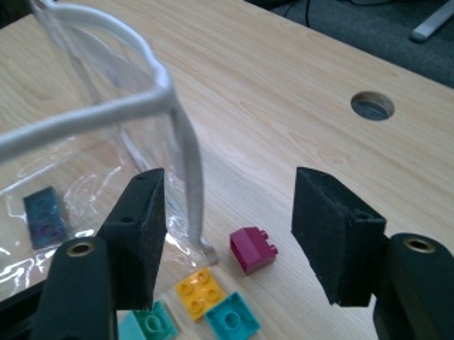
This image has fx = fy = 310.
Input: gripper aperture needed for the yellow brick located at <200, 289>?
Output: About 3.3cm.
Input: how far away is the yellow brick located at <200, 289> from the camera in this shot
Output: Depth: 25.0cm.
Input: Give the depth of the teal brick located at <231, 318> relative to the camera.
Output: Estimated at 23.8cm.
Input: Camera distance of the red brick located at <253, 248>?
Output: Around 25.4cm.
